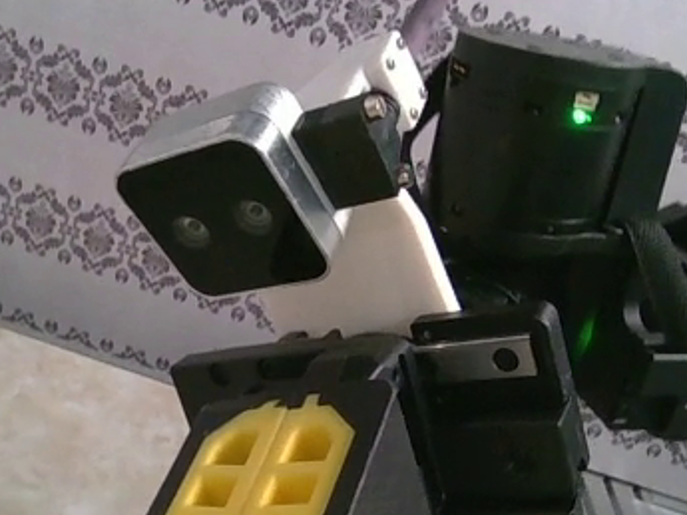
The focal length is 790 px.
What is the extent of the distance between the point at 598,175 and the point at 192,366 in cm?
13.0

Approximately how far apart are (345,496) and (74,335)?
686 millimetres

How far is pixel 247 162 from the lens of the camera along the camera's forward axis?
6.50 inches

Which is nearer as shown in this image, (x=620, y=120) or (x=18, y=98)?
(x=620, y=120)

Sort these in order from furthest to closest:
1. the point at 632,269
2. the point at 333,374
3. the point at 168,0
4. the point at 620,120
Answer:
the point at 168,0
the point at 632,269
the point at 620,120
the point at 333,374

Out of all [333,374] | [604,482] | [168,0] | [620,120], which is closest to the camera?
[333,374]

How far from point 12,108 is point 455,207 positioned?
579mm

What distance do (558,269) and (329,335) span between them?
0.09 metres

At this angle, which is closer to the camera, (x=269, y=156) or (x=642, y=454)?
(x=269, y=156)

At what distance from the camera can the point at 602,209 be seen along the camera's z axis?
246 mm

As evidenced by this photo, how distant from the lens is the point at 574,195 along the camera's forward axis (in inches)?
9.29

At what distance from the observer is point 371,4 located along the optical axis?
65.0 centimetres

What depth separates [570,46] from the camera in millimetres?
249

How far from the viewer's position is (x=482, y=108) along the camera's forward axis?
0.23m

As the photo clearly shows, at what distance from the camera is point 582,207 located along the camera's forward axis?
0.784ft

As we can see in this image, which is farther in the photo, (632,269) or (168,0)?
(168,0)

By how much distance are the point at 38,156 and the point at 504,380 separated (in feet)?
2.08

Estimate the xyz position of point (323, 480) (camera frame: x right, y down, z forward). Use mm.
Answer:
(-4, 43, 150)

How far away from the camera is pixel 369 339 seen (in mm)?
189

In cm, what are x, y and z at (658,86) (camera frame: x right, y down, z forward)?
(9.2, -5.0, 23.9)

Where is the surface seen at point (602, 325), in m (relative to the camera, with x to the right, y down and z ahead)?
(0.086, 0.023, 0.266)

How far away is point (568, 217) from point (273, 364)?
0.10 metres

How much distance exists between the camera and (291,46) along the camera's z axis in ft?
2.18
